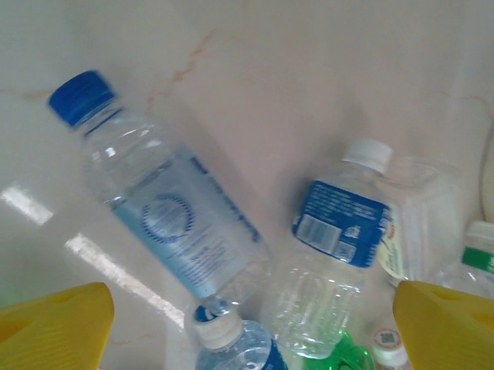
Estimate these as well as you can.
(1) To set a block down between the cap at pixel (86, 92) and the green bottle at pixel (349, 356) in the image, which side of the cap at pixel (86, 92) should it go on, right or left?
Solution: Right
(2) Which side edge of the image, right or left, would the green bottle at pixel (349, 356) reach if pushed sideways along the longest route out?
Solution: Left
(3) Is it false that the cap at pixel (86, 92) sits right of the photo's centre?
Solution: Yes
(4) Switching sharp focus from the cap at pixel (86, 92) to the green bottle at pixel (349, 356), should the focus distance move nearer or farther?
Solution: Farther
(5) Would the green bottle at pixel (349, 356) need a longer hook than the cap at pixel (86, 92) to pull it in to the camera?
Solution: Yes
